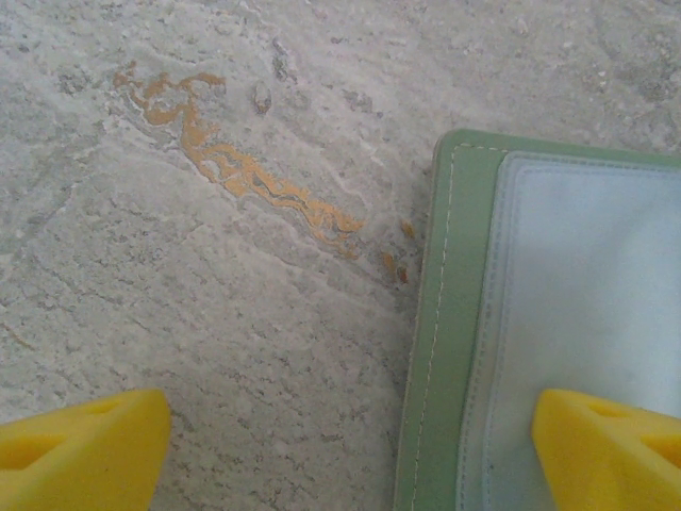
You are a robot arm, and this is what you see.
The estimated depth of the surface at [469, 362] from the camera is 9.1 cm.
The range from the camera to the surface at [526, 428] is 9.1 cm.
In this image, the depth of the surface at [455, 336] is roughly 9.1 cm.
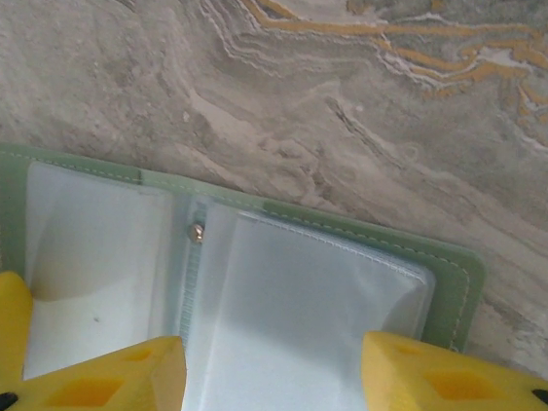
The estimated depth of the surface at [149, 100] from the camera is 12.2 cm.
The range from the camera to the surface at [279, 273] is 11.1 cm.
In this image, the depth of the surface at [456, 236] is roughly 9.3 cm.
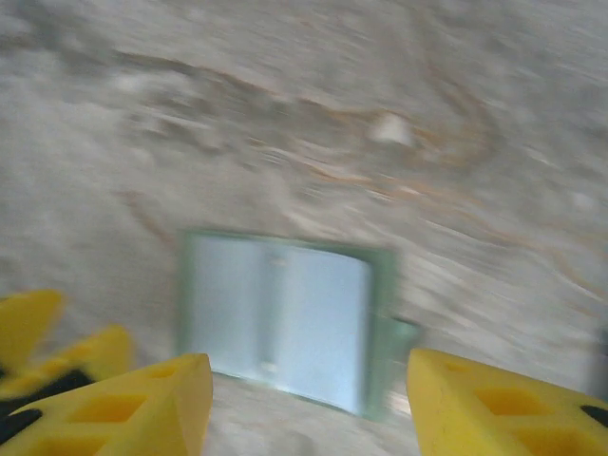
The estimated depth of the surface at [162, 298] from the camera is 29.5 cm.
The range from the camera to the surface at [427, 329] is 21.4 cm.
In this image, the depth of the surface at [342, 151] is roughly 23.3 cm.
